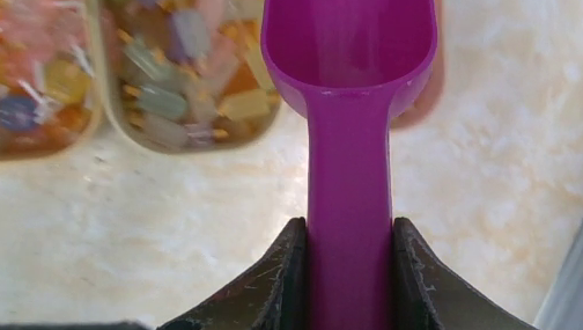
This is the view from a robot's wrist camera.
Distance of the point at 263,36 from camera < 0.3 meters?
yes

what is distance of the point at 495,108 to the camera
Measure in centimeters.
around 35.9 centimeters

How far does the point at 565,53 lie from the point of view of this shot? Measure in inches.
around 14.0 inches

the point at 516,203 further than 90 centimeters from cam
no

